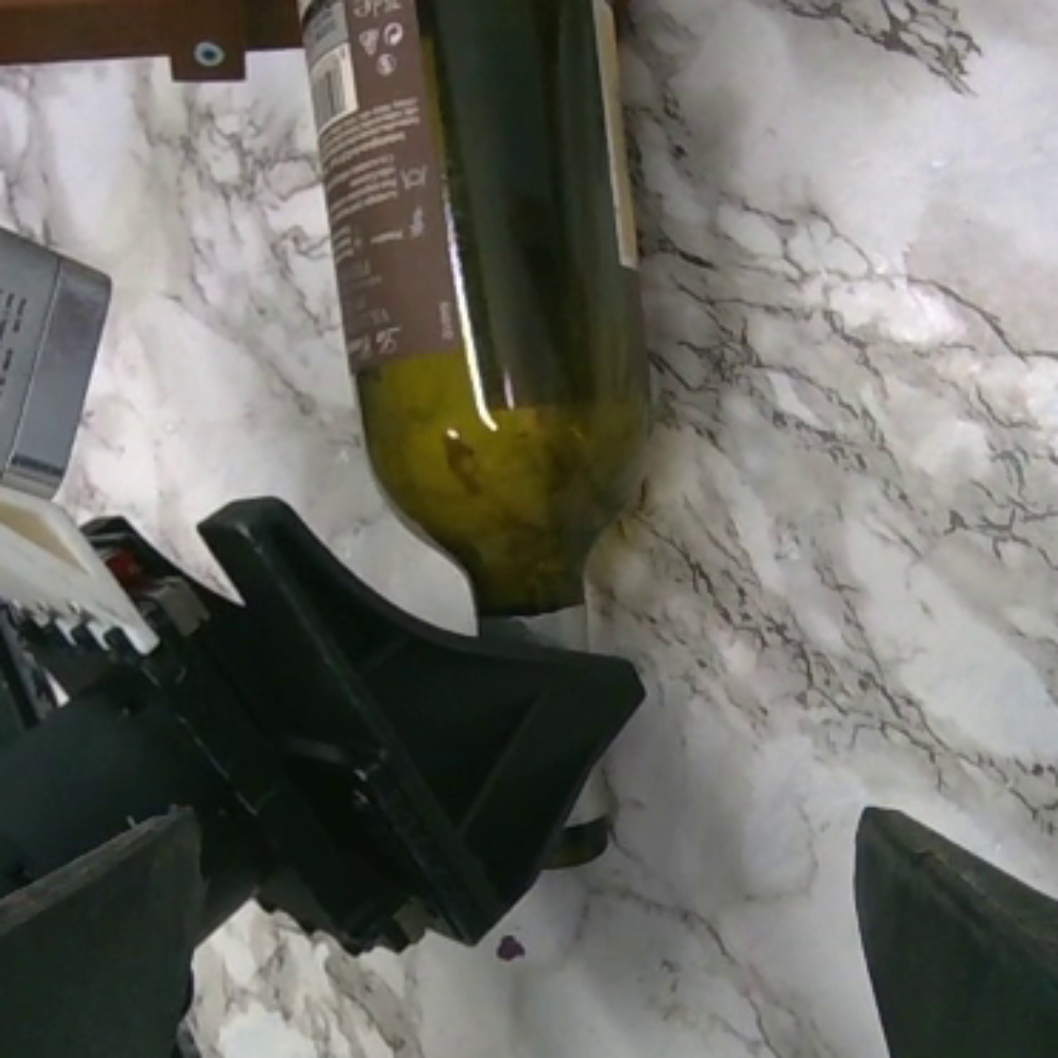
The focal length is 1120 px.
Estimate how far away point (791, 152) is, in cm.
29.5
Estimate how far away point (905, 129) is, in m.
0.28
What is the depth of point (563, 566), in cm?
27.9
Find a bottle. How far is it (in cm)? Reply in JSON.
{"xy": [474, 149], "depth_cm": 24.0}
